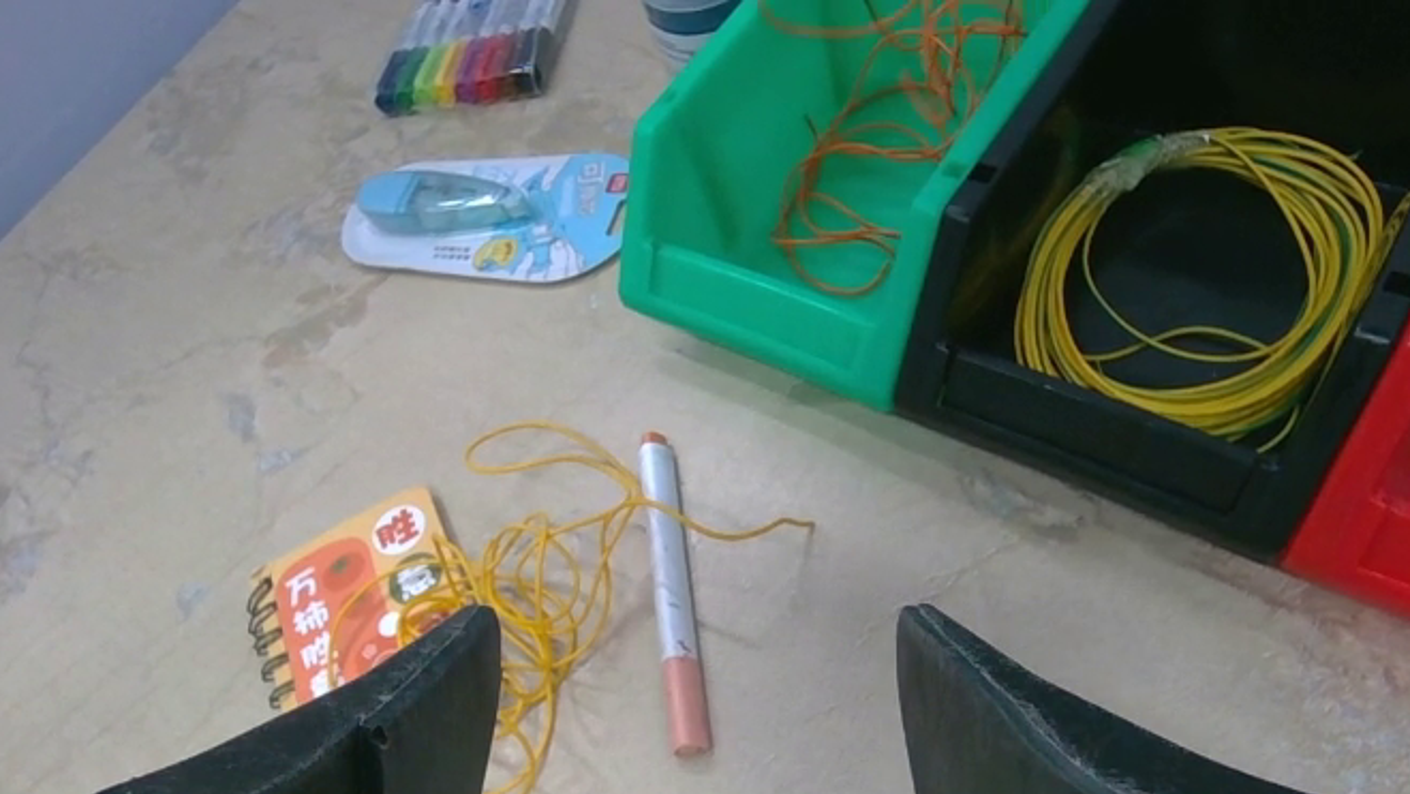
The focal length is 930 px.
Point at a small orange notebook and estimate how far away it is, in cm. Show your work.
Pixel: (371, 555)
Edge pixels: (256, 650), (435, 553)
Size in the image = √((435 − 256)² + (650 − 553)²) = 204 px
Physical size ≈ 7.8 cm
Distance = focal length × physical size ÷ size in the image = 930 × 7.8 ÷ 204 = 35.6 cm
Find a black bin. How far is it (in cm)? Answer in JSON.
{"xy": [1385, 75], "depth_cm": 29.6}
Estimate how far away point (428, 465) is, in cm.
39.0
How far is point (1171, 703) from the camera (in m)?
0.27
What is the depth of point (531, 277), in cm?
42.1
